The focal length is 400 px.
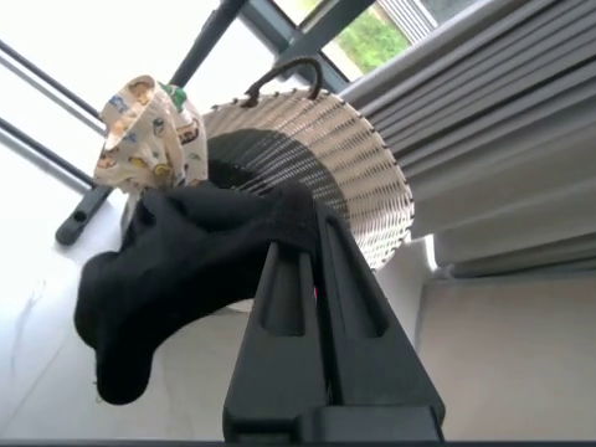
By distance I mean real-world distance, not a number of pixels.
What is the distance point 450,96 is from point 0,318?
1053 millimetres

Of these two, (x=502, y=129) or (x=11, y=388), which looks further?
(x=502, y=129)

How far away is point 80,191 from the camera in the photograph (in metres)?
0.810

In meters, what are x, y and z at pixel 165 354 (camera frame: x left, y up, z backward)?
(0.280, -0.279, -0.840)

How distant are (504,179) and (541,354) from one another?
0.479 metres

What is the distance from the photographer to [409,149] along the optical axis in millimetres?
1137

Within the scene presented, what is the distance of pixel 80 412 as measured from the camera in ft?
2.358

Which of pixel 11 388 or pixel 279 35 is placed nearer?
pixel 11 388

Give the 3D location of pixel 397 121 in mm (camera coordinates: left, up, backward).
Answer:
(-264, 270, -1074)

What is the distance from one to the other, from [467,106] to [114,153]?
0.851m

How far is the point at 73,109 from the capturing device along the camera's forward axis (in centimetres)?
82.9

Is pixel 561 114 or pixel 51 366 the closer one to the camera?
pixel 51 366

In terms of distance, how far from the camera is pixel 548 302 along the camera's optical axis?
1162 millimetres

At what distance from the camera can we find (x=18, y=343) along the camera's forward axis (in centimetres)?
68.5

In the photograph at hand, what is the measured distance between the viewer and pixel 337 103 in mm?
692

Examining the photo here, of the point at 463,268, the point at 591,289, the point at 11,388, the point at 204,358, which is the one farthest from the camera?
the point at 463,268

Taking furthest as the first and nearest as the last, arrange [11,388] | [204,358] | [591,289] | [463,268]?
[463,268] > [591,289] > [204,358] > [11,388]

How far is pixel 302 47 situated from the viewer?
1145mm

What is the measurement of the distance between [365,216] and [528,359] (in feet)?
2.178

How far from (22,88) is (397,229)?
79.4 cm

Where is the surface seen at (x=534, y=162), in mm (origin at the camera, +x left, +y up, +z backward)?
(-625, 162, -1090)

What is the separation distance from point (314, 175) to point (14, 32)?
69.2 cm

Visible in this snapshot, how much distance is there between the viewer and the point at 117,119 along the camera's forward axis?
17.19 inches
